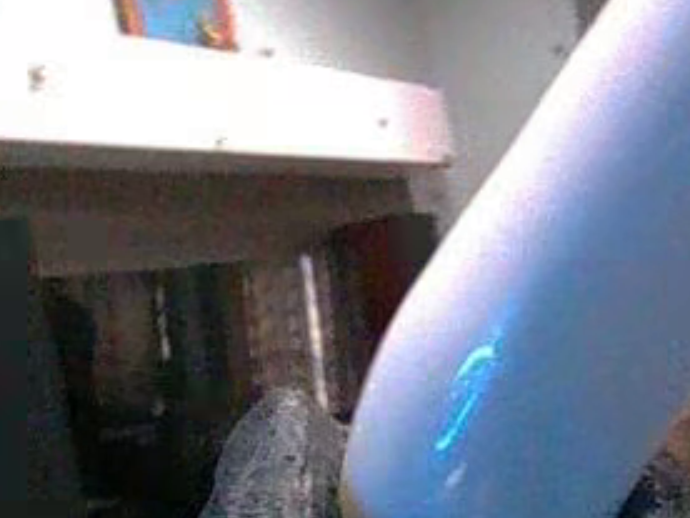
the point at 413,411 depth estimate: 7.5 centimeters
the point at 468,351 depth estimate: 7.3 centimeters
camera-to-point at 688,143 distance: 6.9 centimeters
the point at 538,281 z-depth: 7.1 centimeters
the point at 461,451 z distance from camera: 7.1 centimeters
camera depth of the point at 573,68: 7.8 centimeters
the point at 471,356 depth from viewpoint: 7.2 centimeters
